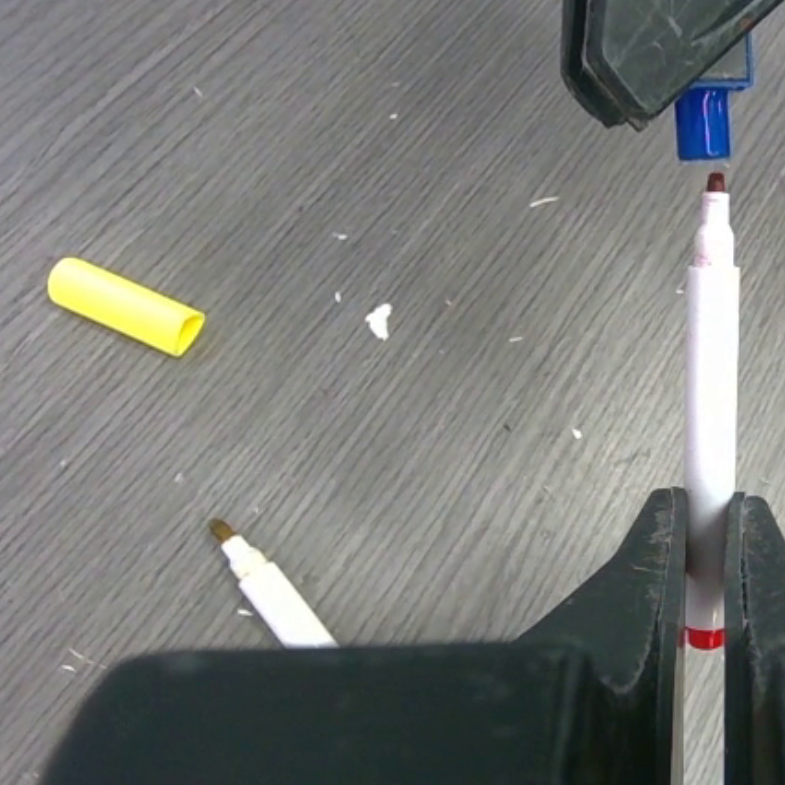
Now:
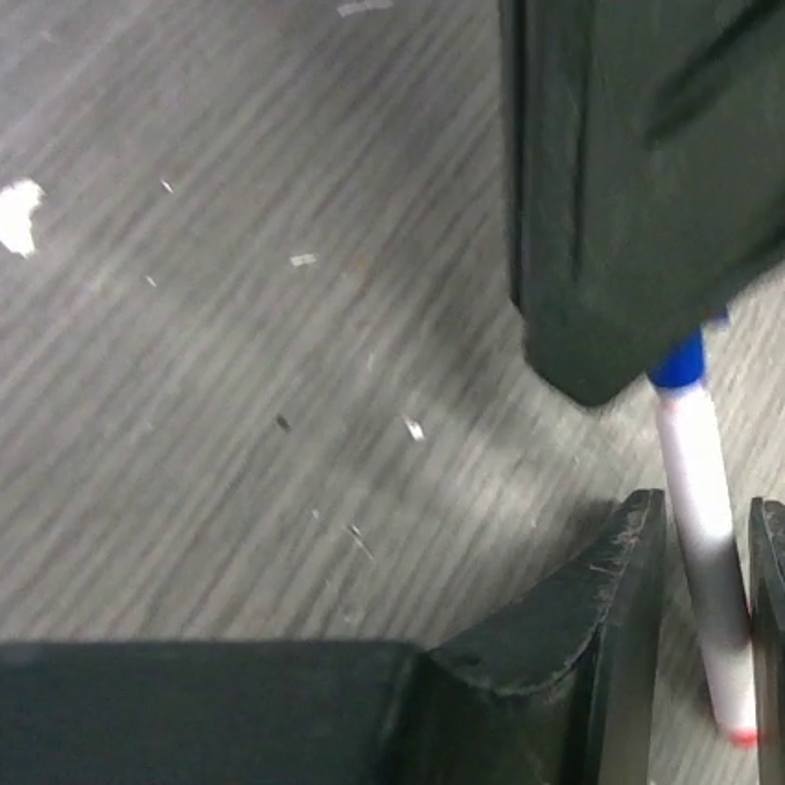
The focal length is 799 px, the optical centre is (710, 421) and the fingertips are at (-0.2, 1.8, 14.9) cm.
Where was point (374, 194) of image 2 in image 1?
[551, 303]
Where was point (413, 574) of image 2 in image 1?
[577, 516]
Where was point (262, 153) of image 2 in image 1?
[494, 283]
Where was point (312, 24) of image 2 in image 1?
[517, 213]
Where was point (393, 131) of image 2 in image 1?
[561, 268]
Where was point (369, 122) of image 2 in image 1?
[548, 263]
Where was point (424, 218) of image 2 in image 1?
[578, 315]
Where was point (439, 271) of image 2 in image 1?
[587, 344]
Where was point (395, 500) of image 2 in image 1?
[567, 471]
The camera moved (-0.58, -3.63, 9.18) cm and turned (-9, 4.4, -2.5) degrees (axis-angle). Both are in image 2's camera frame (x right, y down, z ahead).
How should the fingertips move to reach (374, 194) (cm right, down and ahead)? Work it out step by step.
Match in image 1: (551, 303)
Lens distortion: small
With the camera's turn undone = (551, 303) rotated by (9, -4.4, 2.5) degrees = (487, 158)
Shift in x = 487 − 374 = 113 px
Pixels from centre = 487 − 710 = -223 px
Depth = (focal length × move right − pixels from centre × move ahead) / shift = (799 × (-0.58) − (-223) × 9.18) / 113 = (-463.42 − (-2047.14)) / 113 = 1583.72 / 113 = 14.0 cm
Right of the camera = (x − centre x) × depth / focal length = (374 − 710) × 14.0 / 799 = -5.9 cm
Down from the camera = (y − centre y) × depth / focal length = (194 − 421) × 14.0 / 799 = -4.0 cm
Offset = (right, down, depth) − fingertips = (-5.9, -4.0, 14.0) − (-0.2, 1.8, 14.9) = (-5.7, -5.8, -0.9) cm
Is that point where the fingertips would close? no
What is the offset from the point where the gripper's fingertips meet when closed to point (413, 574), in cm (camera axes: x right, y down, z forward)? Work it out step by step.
Match in image 1: (577, 516)
Lens distortion: small
With the camera's turn undone = (577, 516) rotated by (9, -4.4, 2.5) degrees = (513, 383)
Shift in y = 383 − 574 = -191 px
Pixels from centre = 383 − 421 = -38 px
Depth = (focal length × move down − pixels from centre × move ahead) / shift = (799 × (-3.63) − (-38) × 9.18) / (-191) = (-2900.37 − (-348.84)) / (-191) = -2551.53 / (-191) = 13.4 cm
Right of the camera = (x − centre x) × depth / focal length = (413 − 710) × 13.4 / 799 = -5.0 cm
Down from the camera = (y − centre y) × depth / focal length = (574 − 421) × 13.4 / 799 = 2.6 cm
Offset = (right, down, depth) − fingertips = (-5.0, 2.6, 13.4) − (-0.2, 1.8, 14.9) = (-4.8, 0.8, -1.5) cm
Is that point where the fingertips would close? maybe
